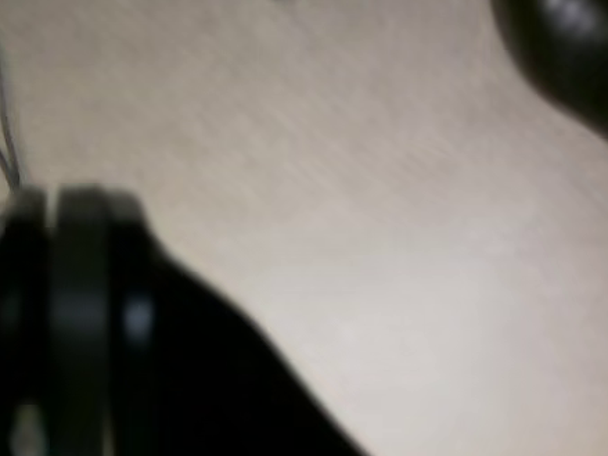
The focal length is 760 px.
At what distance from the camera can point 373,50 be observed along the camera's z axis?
721 millimetres

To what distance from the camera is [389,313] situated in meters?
0.875

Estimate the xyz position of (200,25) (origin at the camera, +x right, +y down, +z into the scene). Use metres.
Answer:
(-0.093, -0.177, 0.681)

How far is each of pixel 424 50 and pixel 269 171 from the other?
0.170 meters

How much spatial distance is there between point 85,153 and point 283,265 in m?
0.241

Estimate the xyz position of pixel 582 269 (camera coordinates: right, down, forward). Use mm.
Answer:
(272, 46, 879)

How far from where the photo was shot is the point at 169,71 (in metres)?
0.696

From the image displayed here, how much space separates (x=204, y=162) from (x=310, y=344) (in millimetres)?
258

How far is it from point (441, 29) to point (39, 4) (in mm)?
349

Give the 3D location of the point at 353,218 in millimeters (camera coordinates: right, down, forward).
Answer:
(44, -9, 805)

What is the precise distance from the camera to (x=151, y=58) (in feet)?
2.254

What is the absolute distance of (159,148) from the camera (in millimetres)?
732

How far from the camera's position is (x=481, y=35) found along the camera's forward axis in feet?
2.403

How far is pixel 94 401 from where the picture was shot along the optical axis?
0.284ft

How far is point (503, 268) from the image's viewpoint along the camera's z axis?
2.837 ft

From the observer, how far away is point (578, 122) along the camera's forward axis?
0.791 metres

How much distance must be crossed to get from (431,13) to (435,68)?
0.050 meters

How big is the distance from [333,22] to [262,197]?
0.176m
